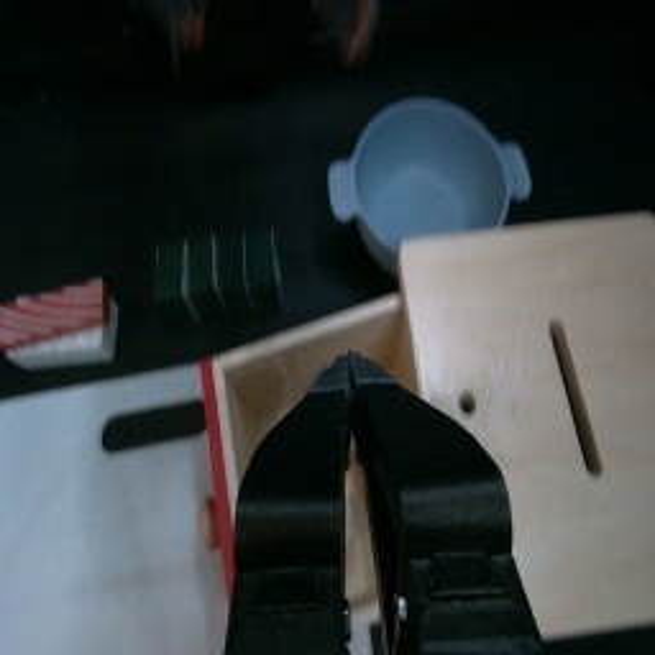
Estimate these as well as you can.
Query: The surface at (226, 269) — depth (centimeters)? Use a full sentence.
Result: The surface at (226, 269) is at a depth of 29.2 centimeters.
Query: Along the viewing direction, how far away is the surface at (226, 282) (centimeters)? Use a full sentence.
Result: The depth of the surface at (226, 282) is 29.0 centimeters.
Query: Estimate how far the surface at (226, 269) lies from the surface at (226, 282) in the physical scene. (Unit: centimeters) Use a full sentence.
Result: As the crow flies, the surface at (226, 282) to the surface at (226, 269) is 0.7 centimeters.
